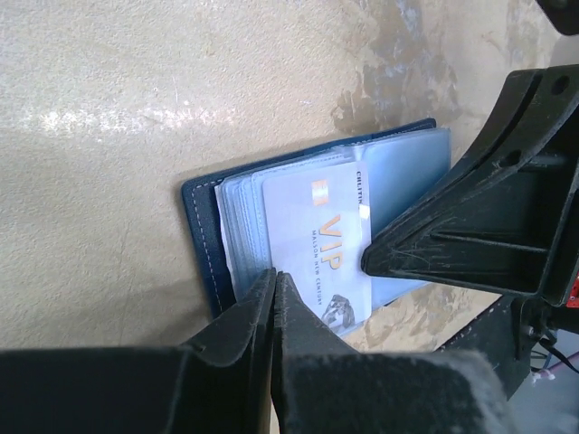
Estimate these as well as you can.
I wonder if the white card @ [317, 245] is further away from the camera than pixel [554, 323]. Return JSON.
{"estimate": false}

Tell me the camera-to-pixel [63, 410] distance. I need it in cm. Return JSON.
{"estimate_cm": 2.9}

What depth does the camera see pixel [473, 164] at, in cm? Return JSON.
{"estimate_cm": 16.6}

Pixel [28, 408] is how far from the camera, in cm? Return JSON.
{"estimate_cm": 2.9}

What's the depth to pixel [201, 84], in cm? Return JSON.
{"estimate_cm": 13.4}

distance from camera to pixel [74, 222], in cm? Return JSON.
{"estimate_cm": 11.4}

